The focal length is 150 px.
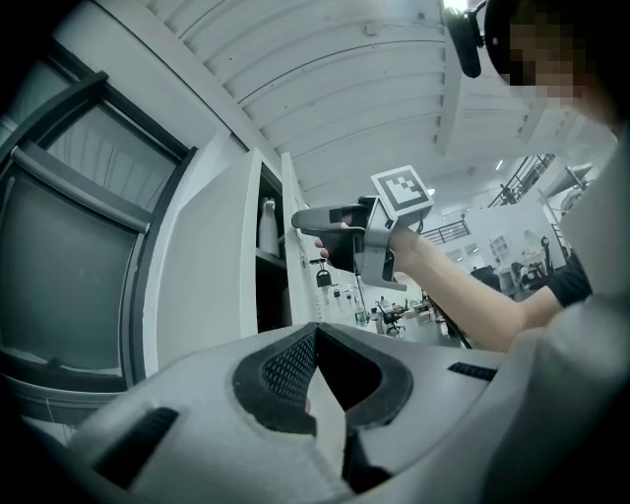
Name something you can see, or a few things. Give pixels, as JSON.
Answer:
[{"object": "thin white door panel", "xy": [330, 427]}]

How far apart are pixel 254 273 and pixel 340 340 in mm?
177

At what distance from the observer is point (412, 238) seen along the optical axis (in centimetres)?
18.4

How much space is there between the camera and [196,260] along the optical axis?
10.26 inches

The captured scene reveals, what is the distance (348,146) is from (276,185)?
1343 millimetres

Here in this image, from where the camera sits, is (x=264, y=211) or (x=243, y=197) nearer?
(x=243, y=197)

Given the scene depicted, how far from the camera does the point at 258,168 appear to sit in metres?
0.312

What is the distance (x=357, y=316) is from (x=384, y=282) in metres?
0.976

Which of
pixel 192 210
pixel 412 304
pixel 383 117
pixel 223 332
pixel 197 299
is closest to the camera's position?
pixel 223 332

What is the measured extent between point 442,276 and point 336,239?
6.67 inches

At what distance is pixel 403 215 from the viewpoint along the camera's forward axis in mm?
159

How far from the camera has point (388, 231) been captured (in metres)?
0.160

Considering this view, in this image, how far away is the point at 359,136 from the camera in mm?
1233

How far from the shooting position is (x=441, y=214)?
5.081 metres

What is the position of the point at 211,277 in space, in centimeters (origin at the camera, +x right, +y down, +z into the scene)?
(-17.4, 4.6, 21.9)

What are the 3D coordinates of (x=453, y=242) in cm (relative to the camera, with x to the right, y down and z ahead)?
(602.1, -30.9, 510.8)

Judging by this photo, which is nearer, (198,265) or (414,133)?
(198,265)

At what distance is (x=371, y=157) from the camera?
1453mm
